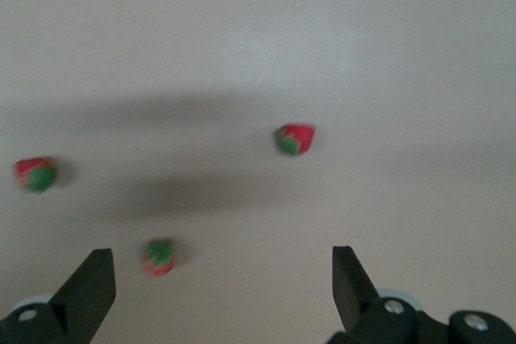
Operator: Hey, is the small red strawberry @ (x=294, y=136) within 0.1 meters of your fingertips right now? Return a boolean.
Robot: false
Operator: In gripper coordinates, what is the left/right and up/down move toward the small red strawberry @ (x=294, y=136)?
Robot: right 0.056 meters and up 0.021 meters
